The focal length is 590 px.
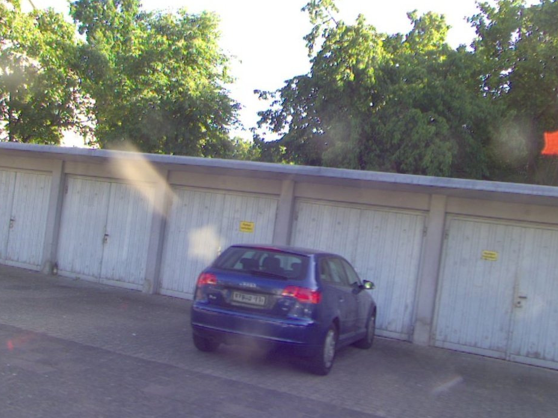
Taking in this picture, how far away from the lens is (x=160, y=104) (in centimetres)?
2299

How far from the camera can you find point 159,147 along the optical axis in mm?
22770

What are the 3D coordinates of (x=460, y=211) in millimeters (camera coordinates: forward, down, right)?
(10216, 57, 3112)

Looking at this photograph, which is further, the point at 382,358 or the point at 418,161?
the point at 418,161

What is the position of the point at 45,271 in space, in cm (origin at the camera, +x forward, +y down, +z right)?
(1341, 137, -531)

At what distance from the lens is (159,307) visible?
11.0 metres

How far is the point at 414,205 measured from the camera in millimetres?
10515

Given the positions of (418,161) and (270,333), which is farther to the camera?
(418,161)

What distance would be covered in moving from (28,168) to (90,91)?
9.22 m

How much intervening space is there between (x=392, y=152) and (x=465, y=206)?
9.43m

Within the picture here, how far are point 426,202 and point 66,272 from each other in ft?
26.6

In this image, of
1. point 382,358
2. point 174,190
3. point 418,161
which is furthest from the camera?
point 418,161

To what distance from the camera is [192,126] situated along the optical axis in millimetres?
26391

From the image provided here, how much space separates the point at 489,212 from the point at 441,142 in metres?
10.8

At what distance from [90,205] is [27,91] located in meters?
14.8

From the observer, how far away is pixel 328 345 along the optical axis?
6773mm

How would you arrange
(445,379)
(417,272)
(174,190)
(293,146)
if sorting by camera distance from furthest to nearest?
(293,146)
(174,190)
(417,272)
(445,379)

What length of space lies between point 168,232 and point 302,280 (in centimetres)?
641

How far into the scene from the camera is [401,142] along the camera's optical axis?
20262 mm

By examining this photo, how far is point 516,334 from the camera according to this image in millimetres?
9801

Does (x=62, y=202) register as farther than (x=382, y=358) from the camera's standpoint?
Yes

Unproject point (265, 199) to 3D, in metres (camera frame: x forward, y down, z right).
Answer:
(11.73, -0.18, -0.27)

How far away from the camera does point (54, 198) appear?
1352cm
